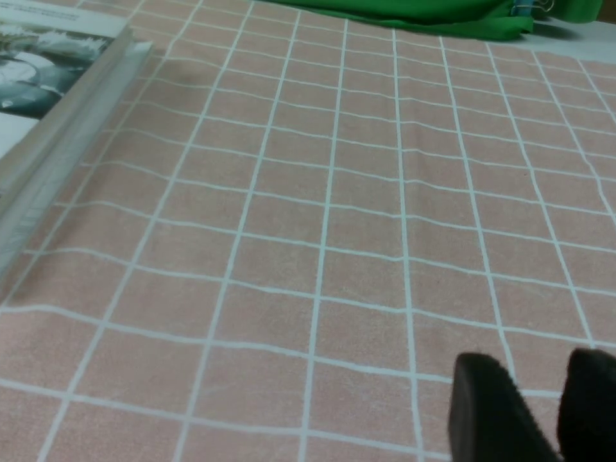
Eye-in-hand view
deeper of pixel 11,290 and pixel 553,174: Pixel 553,174.
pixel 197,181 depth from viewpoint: 15.6 inches.
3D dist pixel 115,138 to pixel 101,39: 3.2 inches.
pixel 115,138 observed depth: 16.6 inches.
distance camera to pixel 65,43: 17.0 inches.
